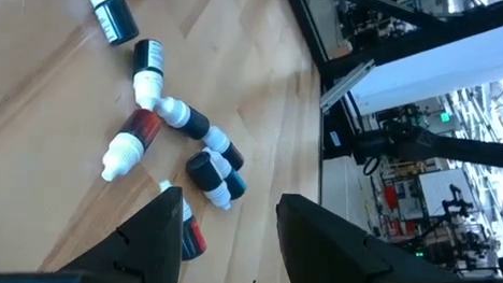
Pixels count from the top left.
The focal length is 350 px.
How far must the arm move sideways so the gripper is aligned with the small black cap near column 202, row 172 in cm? 1.0 cm to the left.
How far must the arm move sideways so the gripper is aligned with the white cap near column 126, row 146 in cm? 4.8 cm to the left.
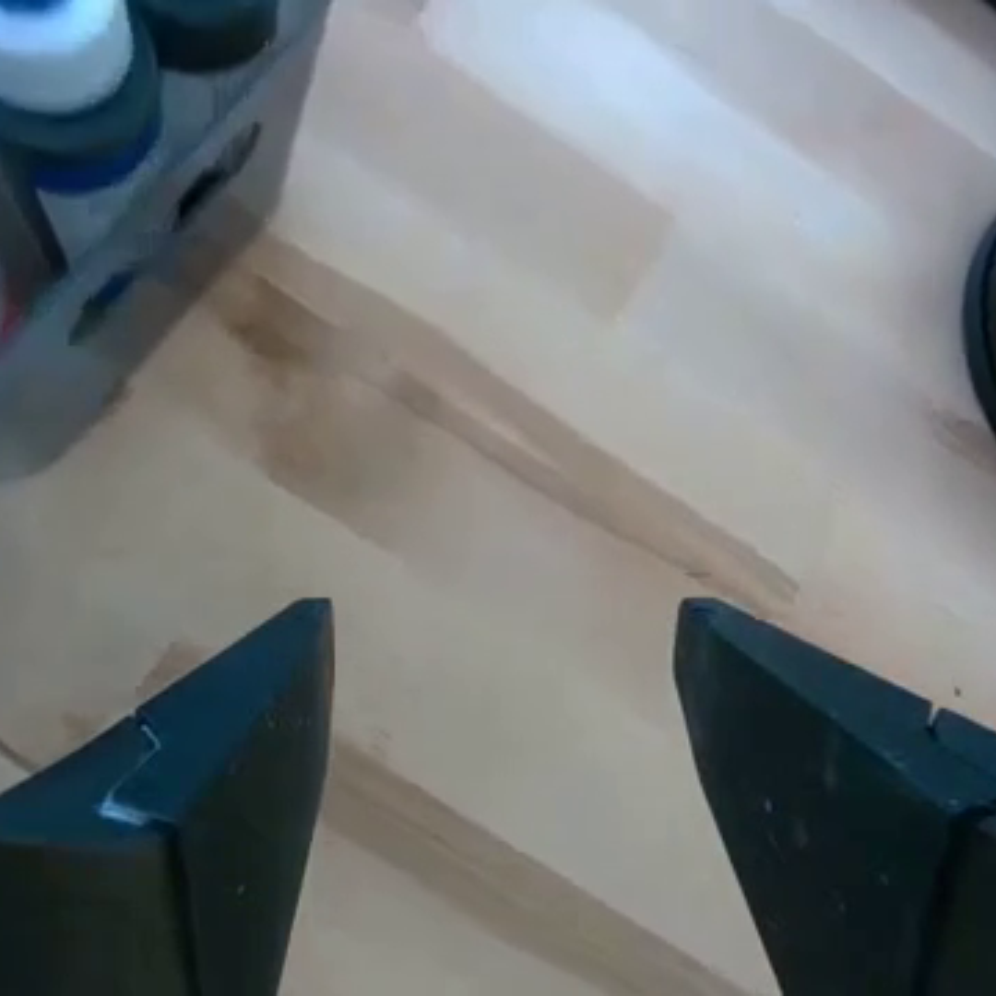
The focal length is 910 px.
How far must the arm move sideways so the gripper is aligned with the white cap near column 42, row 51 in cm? 7.3 cm to the left.
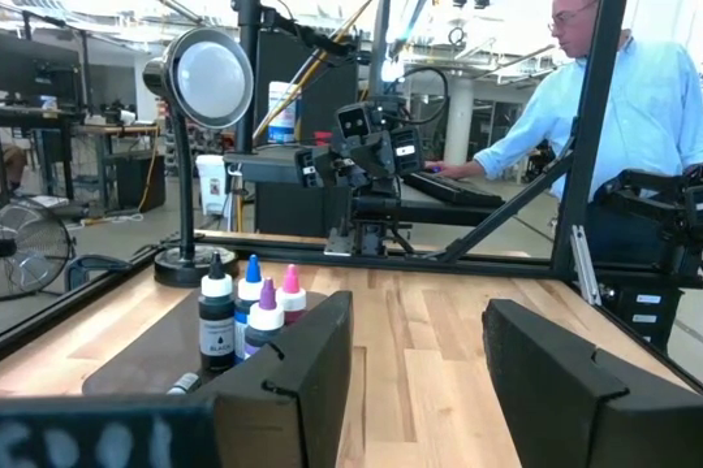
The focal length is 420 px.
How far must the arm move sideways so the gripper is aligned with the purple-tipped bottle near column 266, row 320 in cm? 10.3 cm to the left.
